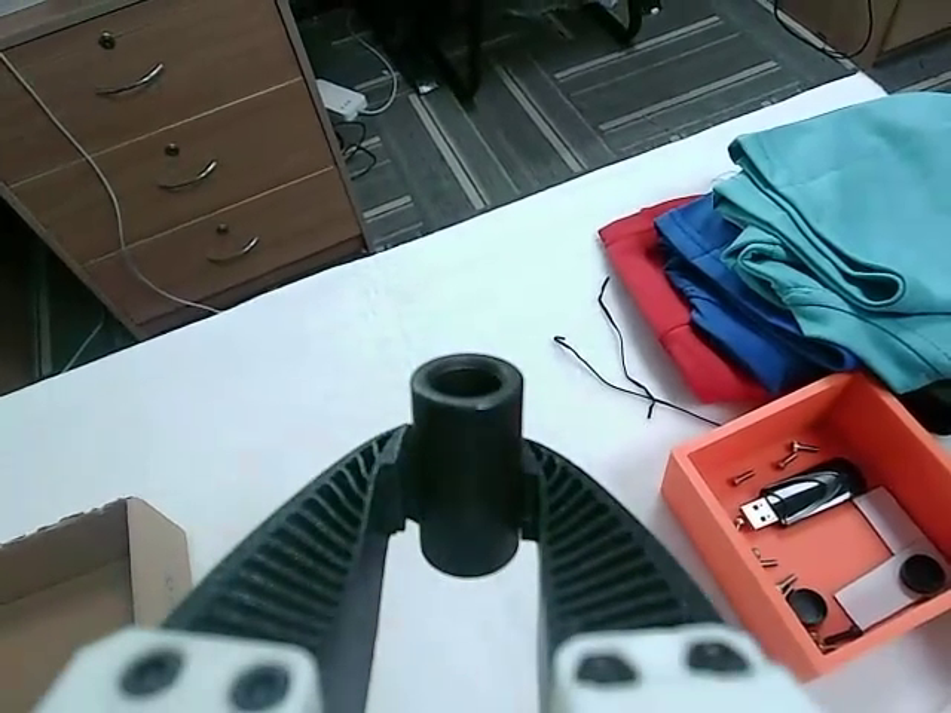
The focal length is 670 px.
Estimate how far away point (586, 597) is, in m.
0.09
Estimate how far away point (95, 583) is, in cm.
34.7
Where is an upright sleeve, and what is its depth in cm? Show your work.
Location: (468, 431)
Edge pixels: (409, 464), (523, 466)
Apparent size = √((523 − 409)² + (466 − 464)²) = 114 px
True size ≈ 2.2 cm
Distance from the camera = focal length × true size / apparent size = 670 × 2.2 / 114 = 12.9 cm
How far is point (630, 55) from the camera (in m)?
1.51
